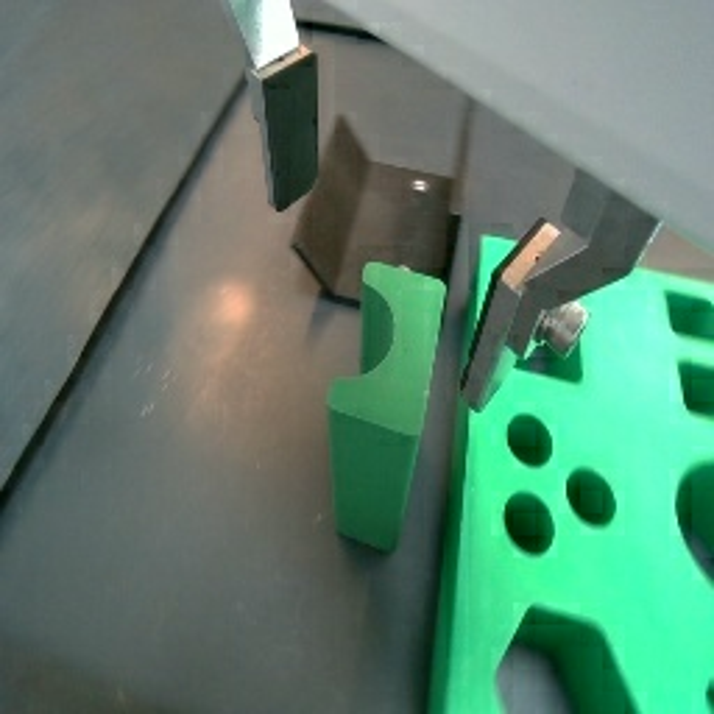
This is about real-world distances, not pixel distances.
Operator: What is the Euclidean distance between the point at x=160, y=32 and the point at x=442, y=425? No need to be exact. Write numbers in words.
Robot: three hundred forty-one millimetres
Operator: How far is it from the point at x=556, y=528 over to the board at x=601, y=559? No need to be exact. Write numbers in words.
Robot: nineteen millimetres
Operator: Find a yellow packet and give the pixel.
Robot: not in frame
